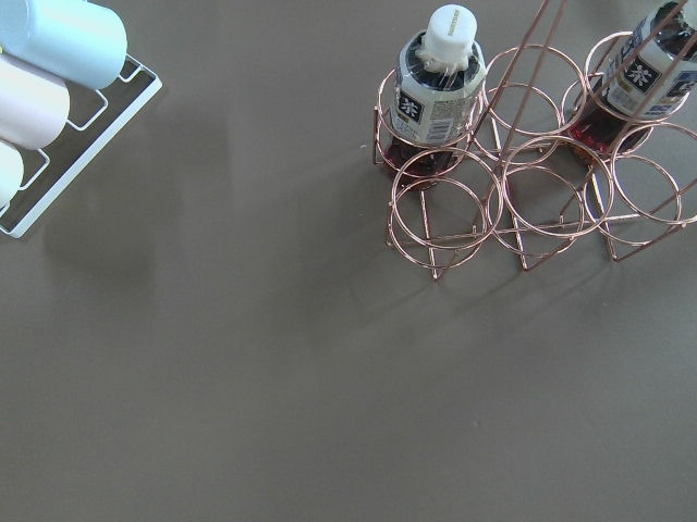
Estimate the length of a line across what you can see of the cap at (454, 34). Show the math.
Actual size ≈ 3.0 cm
Edge pixels: (427, 29), (474, 39)
Size in the image = √((474 - 427)² + (39 - 29)²) = 48 px
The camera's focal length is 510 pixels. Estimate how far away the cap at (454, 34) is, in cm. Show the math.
Distance = focal length × actual size / size in the image = 510 × 3.0 / 48 = 31.9 cm
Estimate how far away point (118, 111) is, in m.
0.556
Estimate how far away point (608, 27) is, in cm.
56.7
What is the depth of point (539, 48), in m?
0.564
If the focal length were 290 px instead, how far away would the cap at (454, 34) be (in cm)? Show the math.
Distance = focal length × actual size / size in the image = 290 × 3.0 / 48 = 18.1 cm
